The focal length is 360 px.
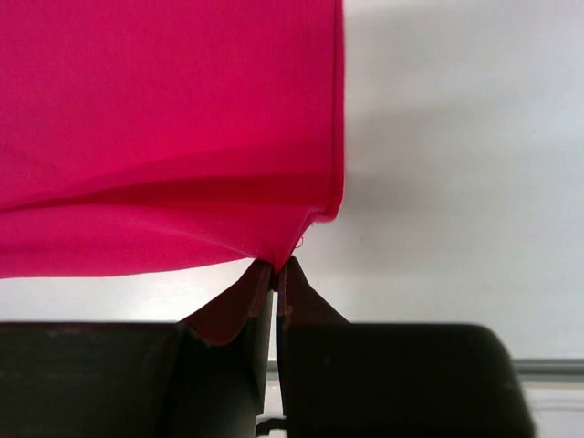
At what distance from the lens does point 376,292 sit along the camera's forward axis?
0.256m

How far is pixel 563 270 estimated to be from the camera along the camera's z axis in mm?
222

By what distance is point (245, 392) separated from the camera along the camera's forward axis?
0.240ft

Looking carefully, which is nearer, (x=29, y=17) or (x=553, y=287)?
(x=29, y=17)

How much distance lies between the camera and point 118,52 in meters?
0.162

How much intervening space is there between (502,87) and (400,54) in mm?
49

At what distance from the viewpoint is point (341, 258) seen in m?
0.239

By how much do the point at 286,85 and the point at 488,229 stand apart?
0.470 ft

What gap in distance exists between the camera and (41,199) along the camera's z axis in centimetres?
20.4

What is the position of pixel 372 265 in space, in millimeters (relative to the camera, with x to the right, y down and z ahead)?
(54, 27, 239)

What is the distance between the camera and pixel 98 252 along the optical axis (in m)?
0.226

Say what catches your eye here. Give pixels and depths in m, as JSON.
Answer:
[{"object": "pinched cloth", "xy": [182, 137], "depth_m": 0.183}]

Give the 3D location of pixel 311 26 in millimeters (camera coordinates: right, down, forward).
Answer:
(8, -87, 155)

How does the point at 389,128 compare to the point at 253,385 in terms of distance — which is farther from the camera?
the point at 389,128

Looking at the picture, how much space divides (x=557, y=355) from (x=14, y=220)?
39.1 centimetres

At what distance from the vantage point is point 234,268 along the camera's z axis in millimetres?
257

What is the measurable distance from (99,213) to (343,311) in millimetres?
181

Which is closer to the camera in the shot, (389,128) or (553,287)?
(389,128)
